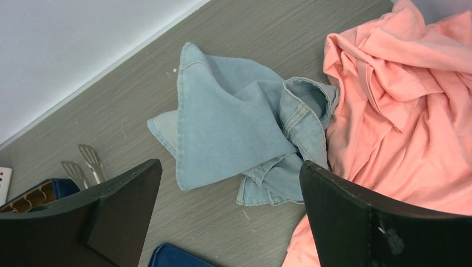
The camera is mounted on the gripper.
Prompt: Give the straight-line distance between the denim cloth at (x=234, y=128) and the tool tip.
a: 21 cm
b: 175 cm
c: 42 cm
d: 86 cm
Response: a

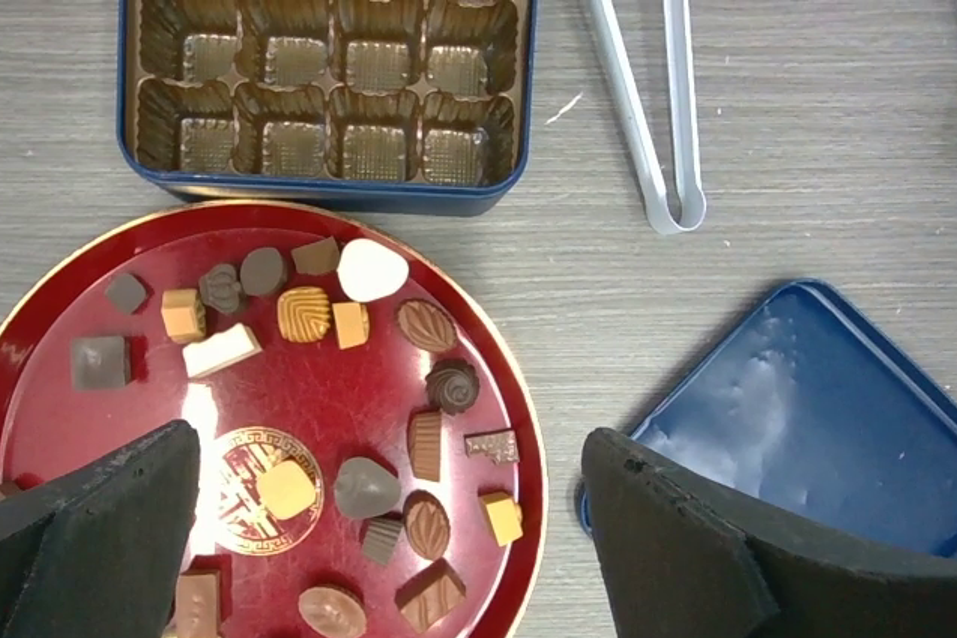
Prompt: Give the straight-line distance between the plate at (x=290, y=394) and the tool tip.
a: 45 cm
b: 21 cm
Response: b

